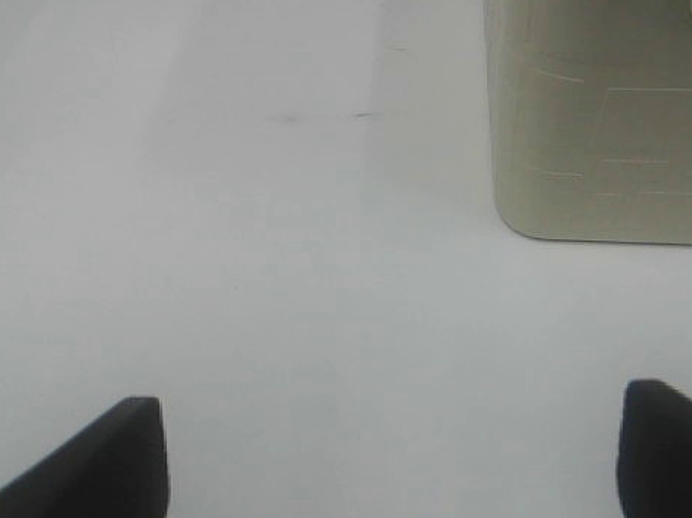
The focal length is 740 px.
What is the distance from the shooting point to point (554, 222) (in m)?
0.437

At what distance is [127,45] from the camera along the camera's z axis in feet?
2.028

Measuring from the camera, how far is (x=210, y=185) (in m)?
0.508

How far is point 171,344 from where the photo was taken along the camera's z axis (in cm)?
42.6

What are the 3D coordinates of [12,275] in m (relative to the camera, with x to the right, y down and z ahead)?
(-0.203, 0.010, 0.466)

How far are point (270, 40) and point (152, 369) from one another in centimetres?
31.6

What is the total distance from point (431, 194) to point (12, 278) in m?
0.267

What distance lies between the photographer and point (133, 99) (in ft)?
1.877

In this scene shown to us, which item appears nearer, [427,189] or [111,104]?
[427,189]

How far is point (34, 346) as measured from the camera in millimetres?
431

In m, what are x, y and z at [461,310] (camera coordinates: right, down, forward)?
(0.068, 0.030, 0.430)

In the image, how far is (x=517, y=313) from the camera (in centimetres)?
42.7

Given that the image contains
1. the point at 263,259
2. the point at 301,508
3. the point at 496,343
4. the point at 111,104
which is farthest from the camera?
the point at 111,104

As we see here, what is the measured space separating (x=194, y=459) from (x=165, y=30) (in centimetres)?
39.2

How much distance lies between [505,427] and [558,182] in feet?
0.452

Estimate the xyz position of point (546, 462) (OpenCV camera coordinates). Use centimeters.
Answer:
(10.1, 10.2, 36.8)

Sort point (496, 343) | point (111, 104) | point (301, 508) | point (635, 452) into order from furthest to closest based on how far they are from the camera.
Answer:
point (111, 104) → point (496, 343) → point (301, 508) → point (635, 452)

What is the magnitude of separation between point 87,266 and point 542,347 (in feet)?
0.914

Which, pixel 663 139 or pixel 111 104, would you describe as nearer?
pixel 663 139

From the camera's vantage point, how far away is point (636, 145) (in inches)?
14.92

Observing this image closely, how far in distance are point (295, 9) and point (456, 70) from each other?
16.1 cm

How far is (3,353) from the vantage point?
0.429 m
